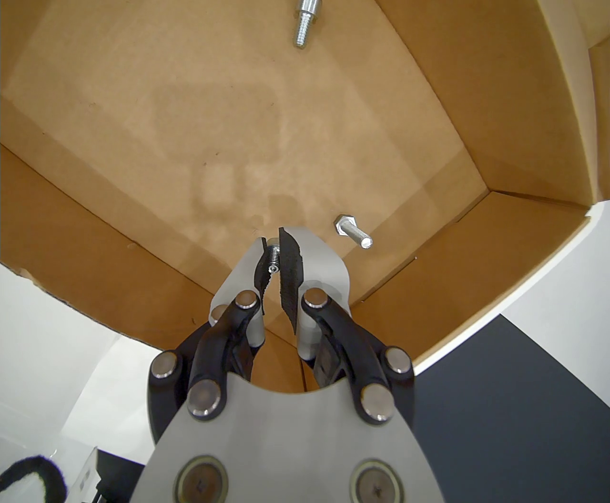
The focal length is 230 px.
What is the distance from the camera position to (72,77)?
113 millimetres

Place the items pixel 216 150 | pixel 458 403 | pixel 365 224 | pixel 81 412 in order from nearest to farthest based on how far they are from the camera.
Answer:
pixel 216 150 → pixel 365 224 → pixel 81 412 → pixel 458 403

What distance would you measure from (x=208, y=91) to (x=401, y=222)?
0.492 ft

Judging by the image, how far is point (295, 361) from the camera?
0.623 ft

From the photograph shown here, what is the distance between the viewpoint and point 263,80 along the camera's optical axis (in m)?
0.125

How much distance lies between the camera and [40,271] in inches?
3.77

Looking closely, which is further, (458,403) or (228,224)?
(458,403)

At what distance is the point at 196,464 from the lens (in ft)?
0.152

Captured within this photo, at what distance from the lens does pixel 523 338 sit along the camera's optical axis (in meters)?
0.635

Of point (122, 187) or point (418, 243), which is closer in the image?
point (122, 187)

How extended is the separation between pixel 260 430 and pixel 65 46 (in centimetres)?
19.3

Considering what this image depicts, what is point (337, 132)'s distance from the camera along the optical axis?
0.458 feet

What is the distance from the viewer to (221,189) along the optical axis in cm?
14.6

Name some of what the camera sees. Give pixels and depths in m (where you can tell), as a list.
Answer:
- hex bolt [352,230]: 0.142 m
- small threaded bolt [272,259]
- silver stud [306,22]: 0.110 m

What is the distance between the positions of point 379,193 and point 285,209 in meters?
0.066

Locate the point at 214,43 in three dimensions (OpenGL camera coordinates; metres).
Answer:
(-0.042, 0.105, -0.116)

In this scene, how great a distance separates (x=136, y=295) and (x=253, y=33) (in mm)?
154

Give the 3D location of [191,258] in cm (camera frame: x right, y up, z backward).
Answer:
(-7.3, -1.1, -16.1)
